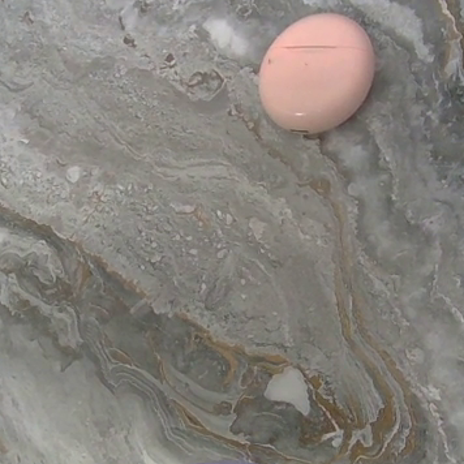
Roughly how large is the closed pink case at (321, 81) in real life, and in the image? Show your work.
Real size ≈ 4.8 cm
Opposite edges: (287, 29), (347, 119)
Size in pixels = √((347 − 287)² + (119 − 29)²) = 108 px
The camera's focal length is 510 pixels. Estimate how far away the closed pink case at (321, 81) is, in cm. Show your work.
Depth = focal length × real size / size in pixels = 510 × 4.8 / 108 = 22.7 cm
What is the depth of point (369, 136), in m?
0.22
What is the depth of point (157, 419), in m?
0.26
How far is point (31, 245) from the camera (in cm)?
31.7
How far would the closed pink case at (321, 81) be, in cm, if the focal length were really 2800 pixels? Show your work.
Depth = focal length × real size / size in pixels = 2800 × 4.8 / 108 = 124.4 cm
